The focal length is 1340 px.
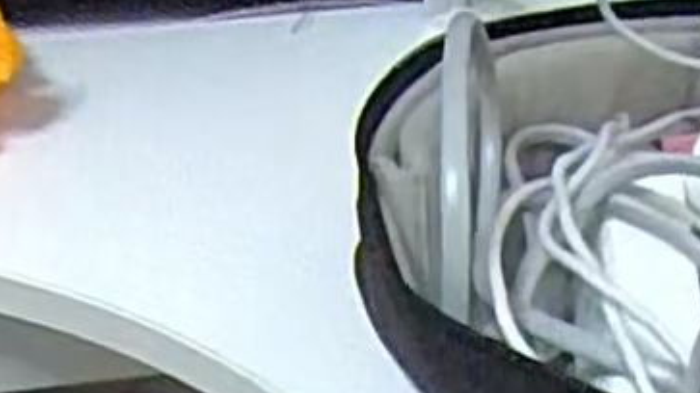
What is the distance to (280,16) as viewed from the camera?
0.61 meters

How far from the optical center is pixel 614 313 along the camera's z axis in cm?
31.7

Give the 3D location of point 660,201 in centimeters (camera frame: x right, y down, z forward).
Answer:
(8.8, 0.1, 38.4)

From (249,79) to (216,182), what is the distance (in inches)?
2.71

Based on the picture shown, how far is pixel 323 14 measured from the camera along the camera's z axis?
2.034 feet

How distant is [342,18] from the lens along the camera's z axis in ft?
2.05

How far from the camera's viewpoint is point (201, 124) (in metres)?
0.67

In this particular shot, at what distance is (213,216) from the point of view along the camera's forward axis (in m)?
0.70

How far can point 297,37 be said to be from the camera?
619 millimetres

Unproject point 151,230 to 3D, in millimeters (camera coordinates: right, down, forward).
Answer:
(-106, 18, 711)

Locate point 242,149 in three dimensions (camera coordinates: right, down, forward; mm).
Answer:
(-55, -24, 681)

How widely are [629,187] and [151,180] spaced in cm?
35.5

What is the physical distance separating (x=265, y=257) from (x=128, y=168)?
0.315 ft

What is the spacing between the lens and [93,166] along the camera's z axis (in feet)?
2.22

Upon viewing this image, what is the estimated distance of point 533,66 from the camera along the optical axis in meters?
0.44
